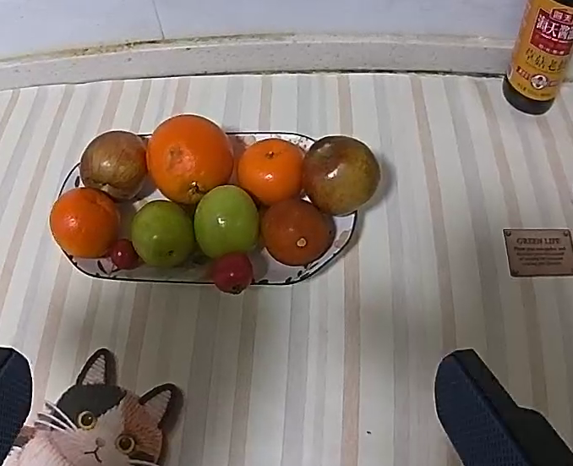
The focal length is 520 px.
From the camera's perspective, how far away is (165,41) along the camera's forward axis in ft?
1.753

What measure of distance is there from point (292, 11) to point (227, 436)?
40.4 centimetres

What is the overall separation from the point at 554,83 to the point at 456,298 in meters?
0.251

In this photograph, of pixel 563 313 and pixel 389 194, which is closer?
pixel 563 313

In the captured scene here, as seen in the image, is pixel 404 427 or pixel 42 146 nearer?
pixel 404 427

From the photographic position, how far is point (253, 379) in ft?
1.295

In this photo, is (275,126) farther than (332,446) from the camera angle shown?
Yes

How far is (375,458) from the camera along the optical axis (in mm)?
361

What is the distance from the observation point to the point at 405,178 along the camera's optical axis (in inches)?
18.98

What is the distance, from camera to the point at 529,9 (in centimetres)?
43.2

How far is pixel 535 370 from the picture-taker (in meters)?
0.386

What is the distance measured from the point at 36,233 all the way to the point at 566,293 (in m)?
0.496

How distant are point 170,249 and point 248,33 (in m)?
0.261

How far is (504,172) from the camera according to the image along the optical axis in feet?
1.580

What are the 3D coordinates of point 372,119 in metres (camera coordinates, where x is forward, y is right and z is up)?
(0.518, 0.088, 0.113)

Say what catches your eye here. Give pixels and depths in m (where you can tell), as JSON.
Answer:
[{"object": "dark sauce bottle", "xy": [550, 13], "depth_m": 0.408}, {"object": "oval white plate", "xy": [68, 183]}]

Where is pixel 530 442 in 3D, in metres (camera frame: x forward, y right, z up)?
(0.082, 0.045, -0.038)

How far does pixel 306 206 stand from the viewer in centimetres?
40.6
